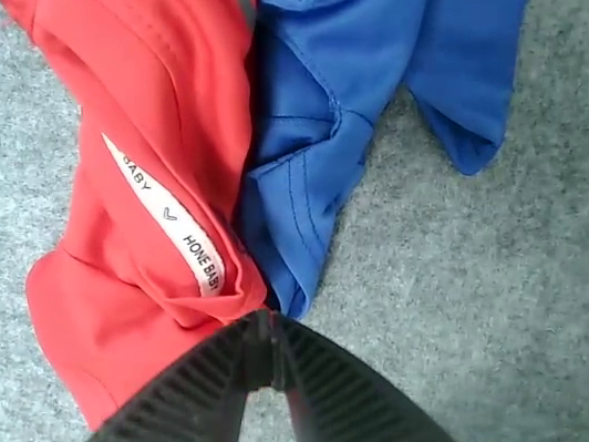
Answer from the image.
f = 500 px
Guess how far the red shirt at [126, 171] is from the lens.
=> 14.8 cm
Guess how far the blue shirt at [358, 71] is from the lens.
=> 16.4 cm
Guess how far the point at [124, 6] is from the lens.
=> 12.8 cm
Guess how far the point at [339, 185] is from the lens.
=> 18.0 cm
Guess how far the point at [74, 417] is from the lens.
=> 24.6 cm
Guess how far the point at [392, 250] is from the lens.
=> 21.8 cm
